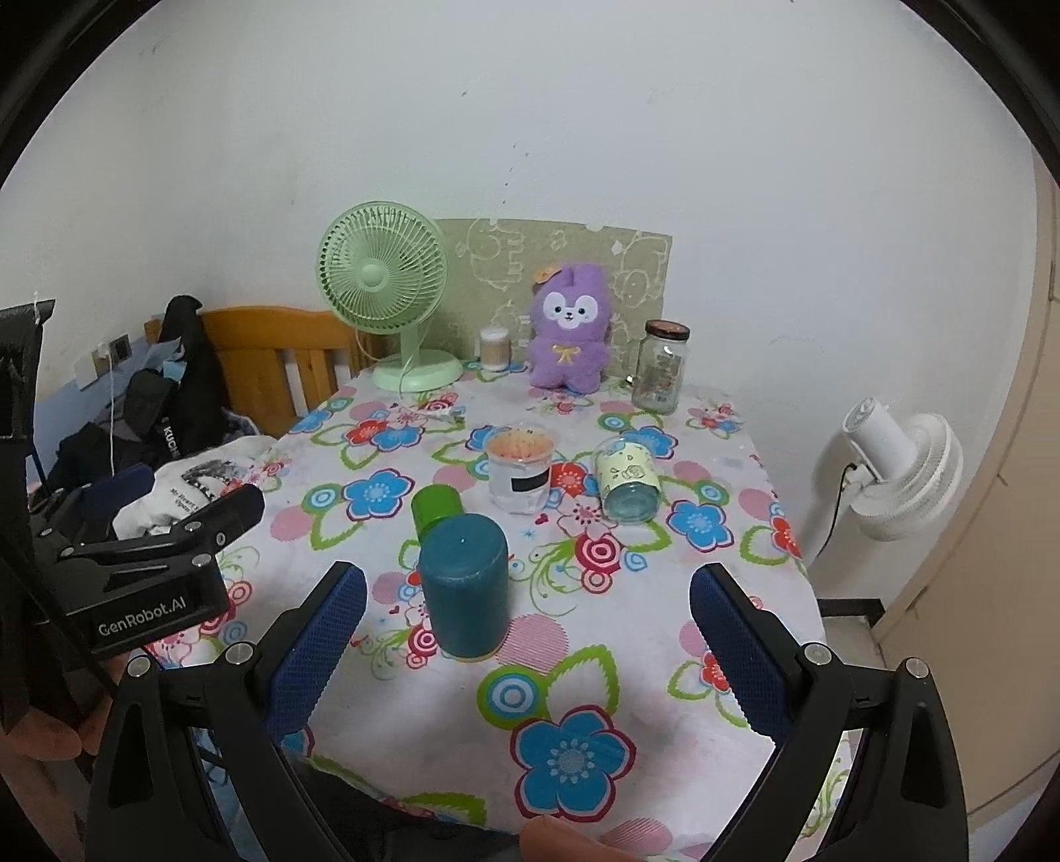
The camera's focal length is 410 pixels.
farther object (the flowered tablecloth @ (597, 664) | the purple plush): purple plush
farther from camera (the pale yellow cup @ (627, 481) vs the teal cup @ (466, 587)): pale yellow cup
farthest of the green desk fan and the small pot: small pot
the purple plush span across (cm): 13.1
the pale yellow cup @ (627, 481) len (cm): 9.4
